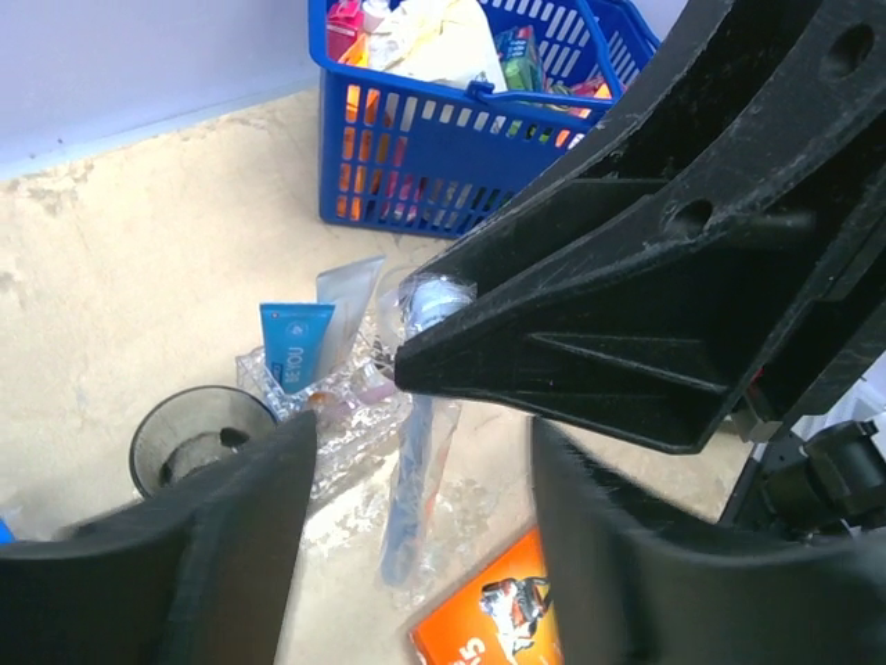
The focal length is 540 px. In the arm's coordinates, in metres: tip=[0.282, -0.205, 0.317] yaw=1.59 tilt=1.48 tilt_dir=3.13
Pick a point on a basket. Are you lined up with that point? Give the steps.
Basket: pixel (422, 158)
Where the gripper would land if lowered straight down: (317, 612)
Gap right in the image ≈ 0.036 m
Gap up in the image ≈ 0.370 m
Image right, in the arm's axes = (cos(yaw), sin(yaw)) = (cos(1.59), sin(1.59)) = (-0.019, 1.000)
Image up, in the arm's axes = (-sin(yaw), cos(yaw)) = (-1.000, -0.019)
Move = gap right · image right + gap up · image up = 0.036 · (-0.019, 1.000) + 0.370 · (-1.000, -0.019) = (-0.371, 0.029) m
New position = tip + move = (0.282, -0.205) + (-0.371, 0.029) = (-0.089, -0.176) m
Length of the move = √((-0.371)² + 0.029²) = 0.372 m
Lined up (within 0.02 m)? 0.372 ≥ 0.02, so no
